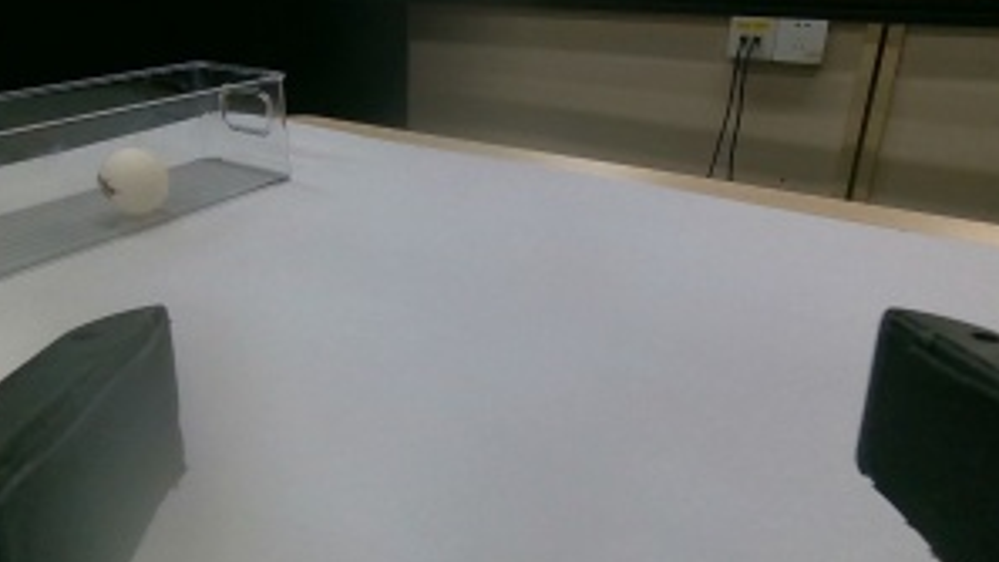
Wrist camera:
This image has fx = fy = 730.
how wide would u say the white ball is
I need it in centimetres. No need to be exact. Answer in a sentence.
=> I'd say 4 centimeters.
